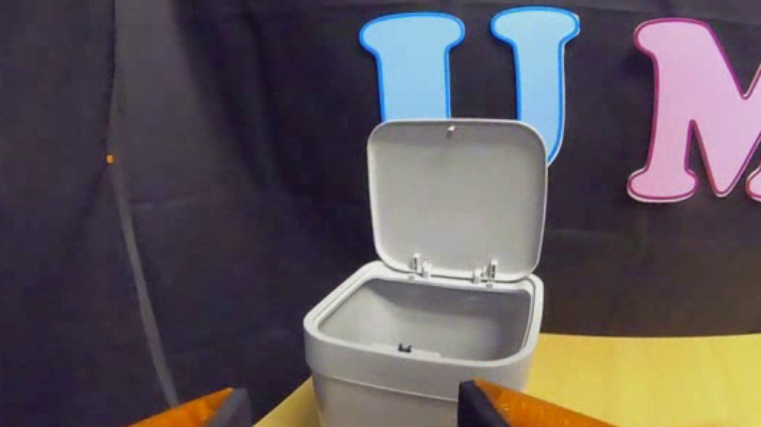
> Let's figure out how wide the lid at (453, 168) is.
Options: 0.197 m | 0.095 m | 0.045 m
0.197 m
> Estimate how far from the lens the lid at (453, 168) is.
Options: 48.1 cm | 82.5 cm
48.1 cm
